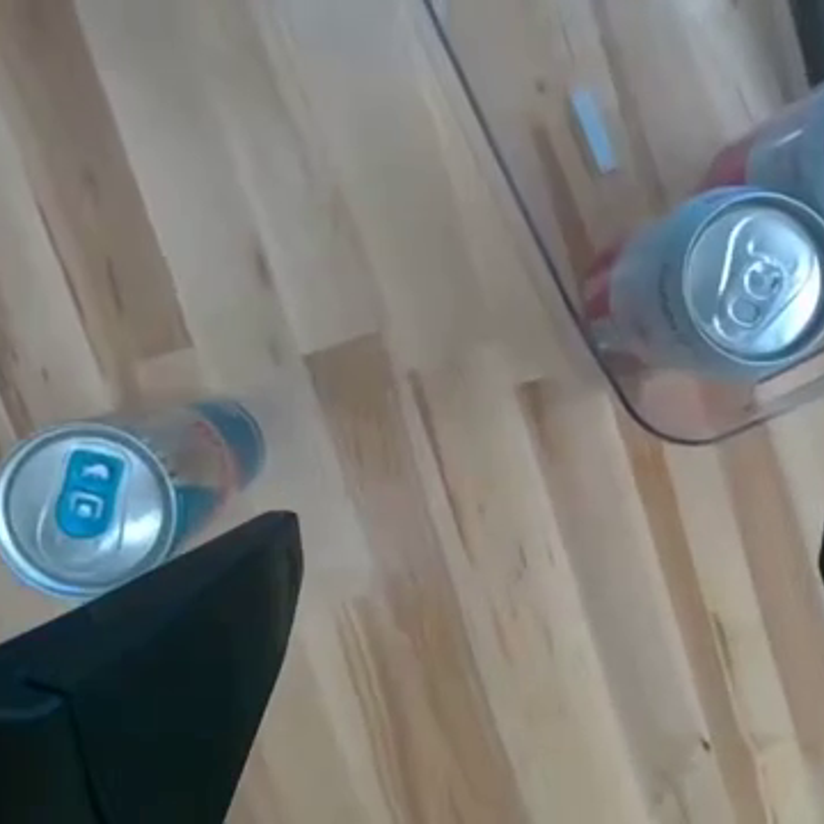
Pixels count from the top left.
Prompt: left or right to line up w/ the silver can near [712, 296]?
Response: Right.

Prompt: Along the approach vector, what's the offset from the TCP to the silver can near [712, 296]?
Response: ~13.7 cm.

